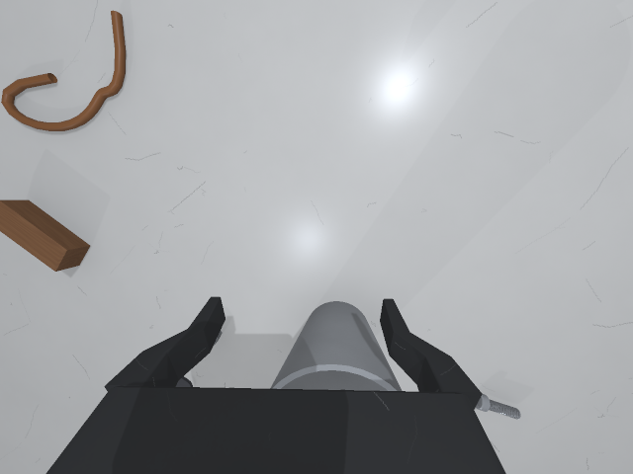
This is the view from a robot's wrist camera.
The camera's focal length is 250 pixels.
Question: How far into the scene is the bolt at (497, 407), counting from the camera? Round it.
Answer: 20 cm

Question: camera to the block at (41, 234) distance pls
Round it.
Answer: 20 cm

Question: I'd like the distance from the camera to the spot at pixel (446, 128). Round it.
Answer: 18 cm

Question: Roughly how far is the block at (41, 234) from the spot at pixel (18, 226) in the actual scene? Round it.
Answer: 2 cm

